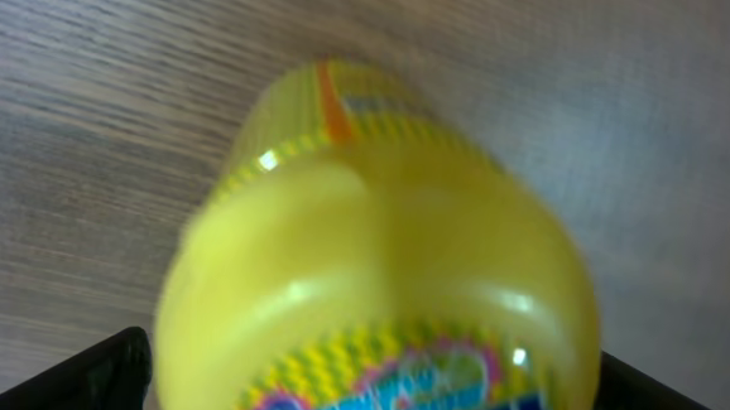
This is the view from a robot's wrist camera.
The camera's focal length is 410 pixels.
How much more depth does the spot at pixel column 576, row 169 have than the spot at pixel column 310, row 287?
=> 7.6cm
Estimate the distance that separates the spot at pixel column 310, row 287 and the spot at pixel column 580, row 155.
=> 11.3cm
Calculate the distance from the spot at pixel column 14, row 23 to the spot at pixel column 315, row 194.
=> 9.8cm
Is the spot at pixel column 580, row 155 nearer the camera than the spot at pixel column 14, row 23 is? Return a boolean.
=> false
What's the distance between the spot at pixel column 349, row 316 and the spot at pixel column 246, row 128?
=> 7.2cm
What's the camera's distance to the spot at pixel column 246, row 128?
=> 11.6cm
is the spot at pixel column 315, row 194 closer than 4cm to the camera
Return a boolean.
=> false
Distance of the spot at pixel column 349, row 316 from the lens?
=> 6.5cm
